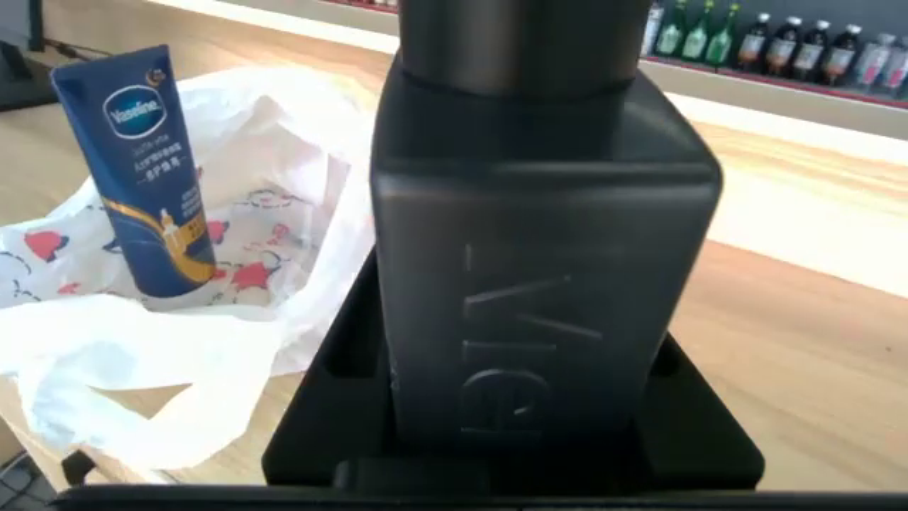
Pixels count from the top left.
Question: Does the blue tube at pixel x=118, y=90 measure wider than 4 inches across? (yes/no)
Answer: no

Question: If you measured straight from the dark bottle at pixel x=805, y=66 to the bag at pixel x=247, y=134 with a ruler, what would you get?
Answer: 177.6 centimetres

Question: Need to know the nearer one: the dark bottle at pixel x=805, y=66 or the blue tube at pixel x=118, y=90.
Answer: the blue tube

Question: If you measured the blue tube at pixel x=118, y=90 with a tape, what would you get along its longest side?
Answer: 16.4 centimetres

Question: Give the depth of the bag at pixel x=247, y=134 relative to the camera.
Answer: 46.3 centimetres

